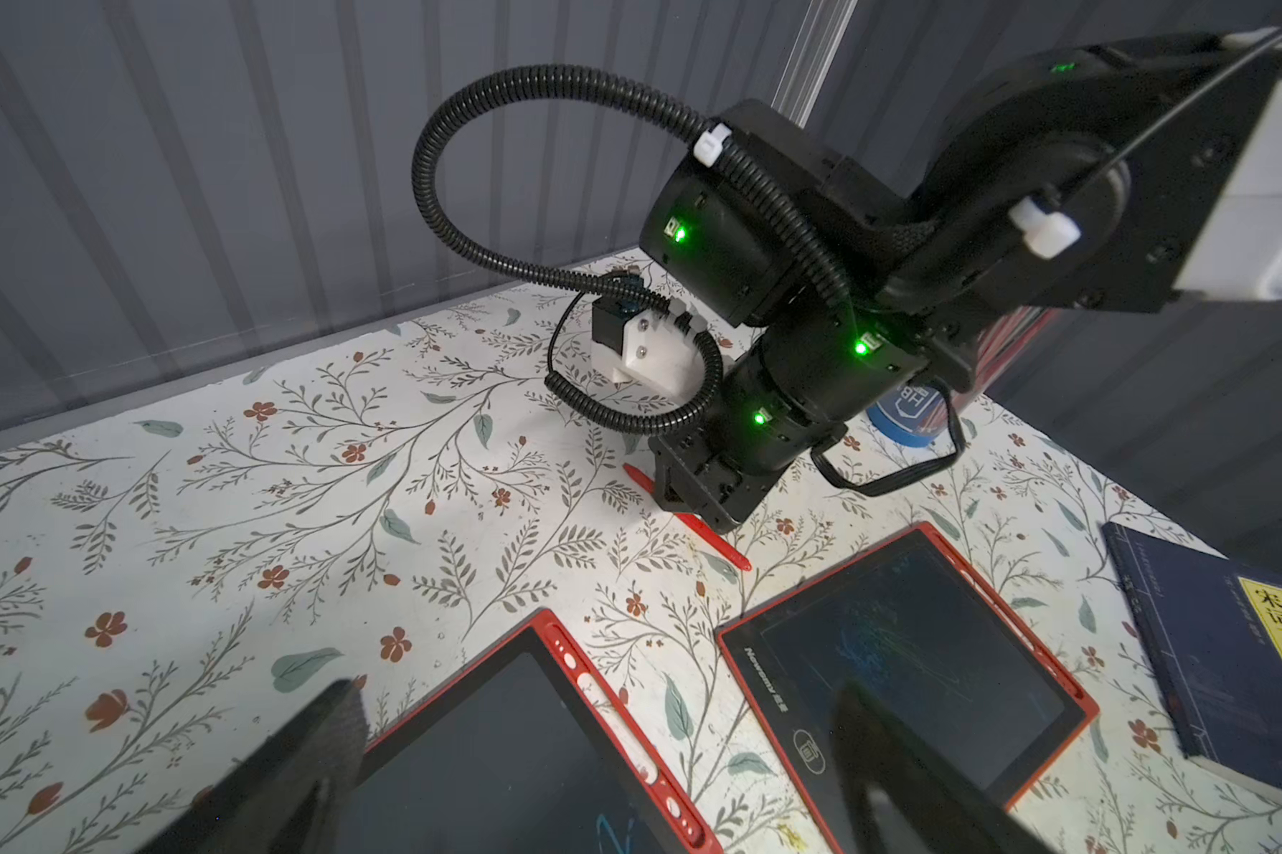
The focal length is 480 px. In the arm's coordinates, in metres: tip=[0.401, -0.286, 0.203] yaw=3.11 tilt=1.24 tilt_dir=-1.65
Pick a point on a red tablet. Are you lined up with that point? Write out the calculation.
Red tablet: at (519, 766)
Spot straight below the gripper: (532, 829)
Offset right in the image ≈ -0.009 m
Offset up in the image ≈ 0.023 m
Image right, in the arm's axes = (cos(yaw), sin(yaw)) = (cos(3.11), sin(3.11)) = (-1.000, 0.032)
Image up, in the arm's axes = (-sin(yaw), cos(yaw)) = (-0.032, -1.000)
Move = offset right × image right + offset up × image up = -0.009 × (-1.000, 0.032) + 0.023 × (-0.032, -1.000) = (0.008, -0.023) m
Target = tip + move = (0.401, -0.286) + (0.008, -0.023) = (0.409, -0.309) m
Length of the move = √(0.008² + (-0.023)²) = 0.024 m
Lined up (within 0.02 m)? 0.024 ≥ 0.02, so no
